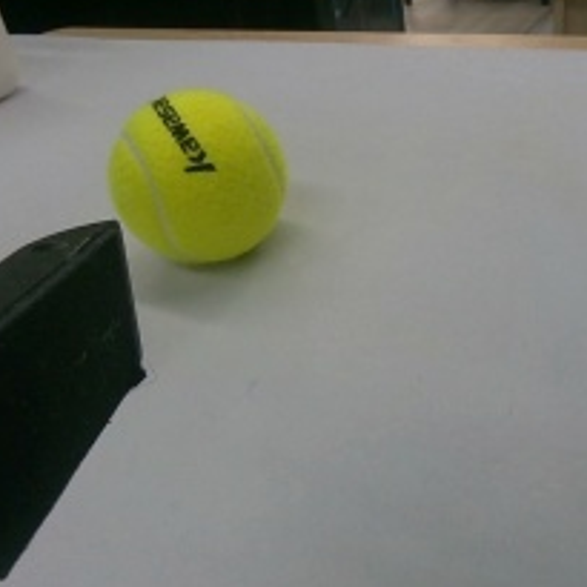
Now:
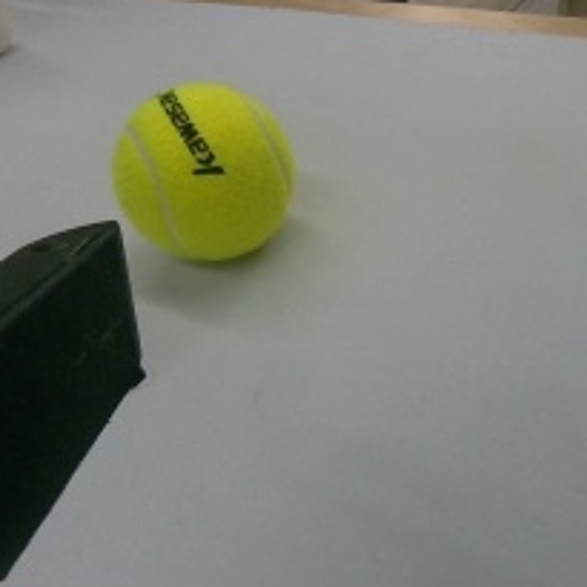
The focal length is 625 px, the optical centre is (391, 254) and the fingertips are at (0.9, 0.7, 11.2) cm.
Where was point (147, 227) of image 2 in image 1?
[143, 230]
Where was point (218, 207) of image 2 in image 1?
[211, 204]
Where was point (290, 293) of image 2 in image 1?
[285, 290]
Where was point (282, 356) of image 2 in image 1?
[277, 348]
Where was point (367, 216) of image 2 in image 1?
[362, 217]
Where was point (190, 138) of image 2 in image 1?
[181, 138]
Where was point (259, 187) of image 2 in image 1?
[250, 183]
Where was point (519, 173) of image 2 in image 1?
[513, 172]
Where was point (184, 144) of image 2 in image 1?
[176, 143]
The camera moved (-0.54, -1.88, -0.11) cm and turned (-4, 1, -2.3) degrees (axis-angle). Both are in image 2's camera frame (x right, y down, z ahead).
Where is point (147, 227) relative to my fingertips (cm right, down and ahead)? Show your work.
In image 1: (143, 230)
Lens distortion: small
Without the rotation = (143, 230) rotated by (4, -1, 2.3) degrees = (131, 175)
Disparity in y = 175 − 227 = -52 px
Pixels from centre = 175 − 254 = -79 px
Depth = (focal length × move down − pixels from centre × move ahead) / disparity = (625 × (-1.88) − (-79) × (-0.11)) / (-52) = (-1175 − 8.69) / (-52) = -1183.69 / (-52) = 22.8 cm
Right of the camera = (x − centre x) × depth / focal length = (147 − 391) × 22.8 / 625 = -8.9 cm
Down from the camera = (y − centre y) × depth / focal length = (227 − 254) × 22.8 / 625 = -1.0 cm
Offset = (right, down, depth) − fingertips = (-8.9, -1.0, 22.8) − (0.9, 0.7, 11.2) = (-9.8, -1.7, 11.6) cm
Between the fingers? no
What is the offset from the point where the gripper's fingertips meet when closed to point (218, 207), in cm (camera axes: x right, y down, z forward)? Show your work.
In image 1: (211, 204)
Lens distortion: small
Without the rotation = (211, 204) rotated by (4, -1, 2.3) degrees = (201, 152)
Disparity in y = 152 − 207 = -55 px
Pixels from centre = 152 − 254 = -102 px
Depth = (focal length × move down − pixels from centre × move ahead) / disparity = (625 × (-1.88) − (-102) × (-0.11)) / (-55) = (-1175 − 11.22) / (-55) = -1186.22 / (-55) = 21.6 cm
Right of the camera = (x − centre x) × depth / focal length = (218 − 391) × 21.6 / 625 = -6.0 cm
Down from the camera = (y − centre y) × depth / focal length = (207 − 254) × 21.6 / 625 = -1.6 cm
Offset = (right, down, depth) − fingertips = (-6.0, -1.6, 21.6) − (0.9, 0.7, 11.2) = (-6.9, -2.3, 10.4) cm
Between the fingers? no
